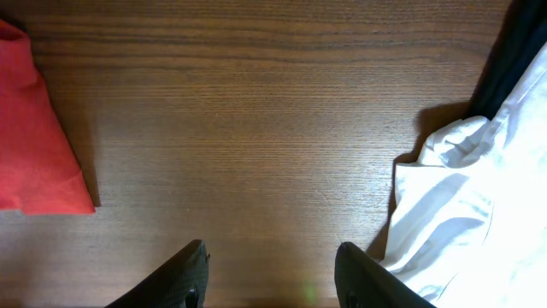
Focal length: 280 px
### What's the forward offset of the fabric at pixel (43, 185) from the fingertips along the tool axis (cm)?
Close to 15.0 centimeters.

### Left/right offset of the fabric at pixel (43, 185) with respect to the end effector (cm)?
Should be 21.7 centimeters left.

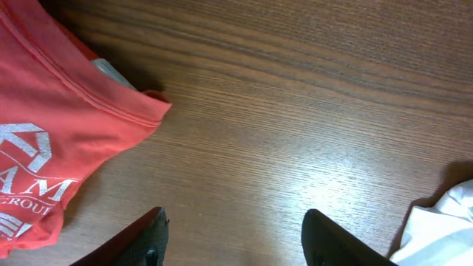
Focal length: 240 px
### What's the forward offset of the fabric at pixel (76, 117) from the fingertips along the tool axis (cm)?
Close to 8.0 centimeters.

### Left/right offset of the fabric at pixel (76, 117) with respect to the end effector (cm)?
Should be 10.9 centimeters left.

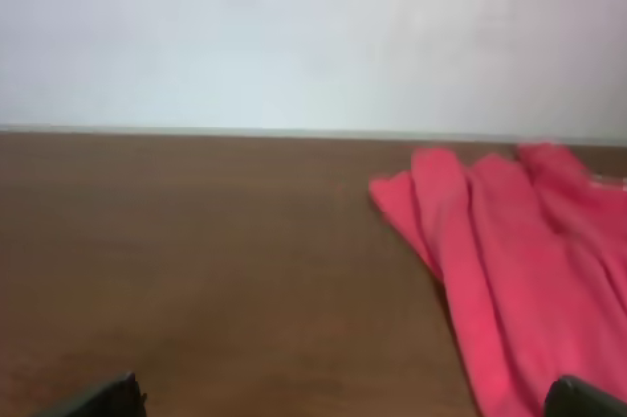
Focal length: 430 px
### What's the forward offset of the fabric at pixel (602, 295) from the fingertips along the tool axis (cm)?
Close to 20.8 centimeters.

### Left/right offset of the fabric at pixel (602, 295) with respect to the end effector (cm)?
Should be 19.6 centimeters right.

